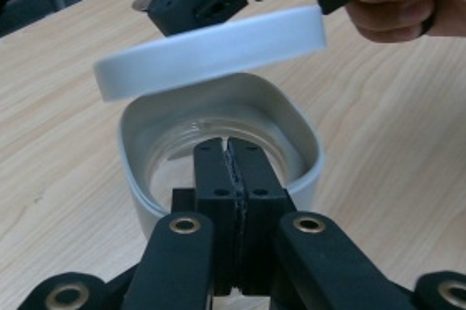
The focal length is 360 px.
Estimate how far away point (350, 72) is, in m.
0.338
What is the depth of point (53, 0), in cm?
166.9
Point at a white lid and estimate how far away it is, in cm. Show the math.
Position in the image: (198, 62)
Endpoints: (204, 29), (216, 77)
Size in pixels = √((216 − 204)² + (77 − 29)²) = 49 px
Physical size ≈ 1.8 cm
Distance = focal length × physical size ÷ size in pixels = 360 × 1.8 ÷ 49 = 13.2 cm
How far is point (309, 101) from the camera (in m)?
0.313
